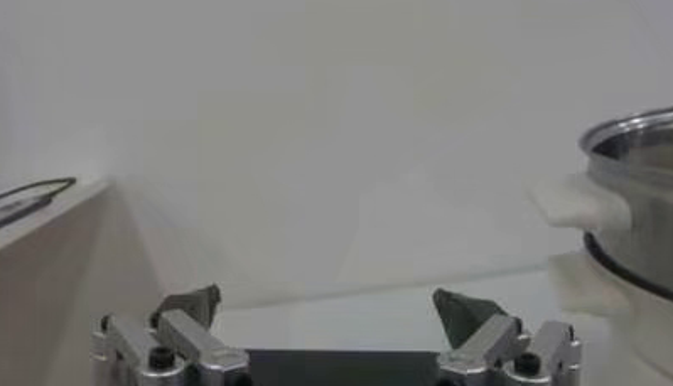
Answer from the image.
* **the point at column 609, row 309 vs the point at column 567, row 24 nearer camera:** point at column 609, row 309
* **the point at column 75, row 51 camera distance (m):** 0.690
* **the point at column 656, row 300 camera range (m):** 0.330
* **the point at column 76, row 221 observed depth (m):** 0.741
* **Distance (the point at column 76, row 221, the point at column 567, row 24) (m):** 0.676
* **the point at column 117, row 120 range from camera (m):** 0.707
